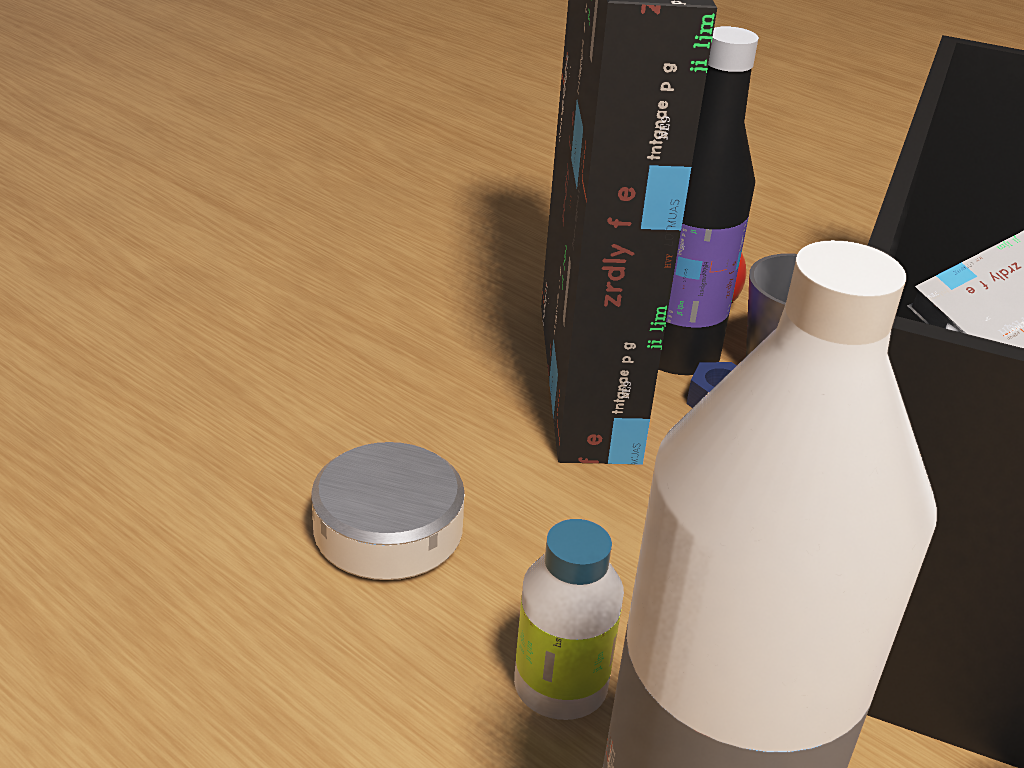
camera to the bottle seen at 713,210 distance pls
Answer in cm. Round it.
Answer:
75 cm
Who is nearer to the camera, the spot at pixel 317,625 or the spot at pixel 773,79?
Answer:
the spot at pixel 317,625
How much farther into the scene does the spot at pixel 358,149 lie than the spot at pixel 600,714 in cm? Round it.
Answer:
50 cm
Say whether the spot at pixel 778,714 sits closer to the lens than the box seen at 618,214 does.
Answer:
yes
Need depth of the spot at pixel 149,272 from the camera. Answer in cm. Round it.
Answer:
89 cm
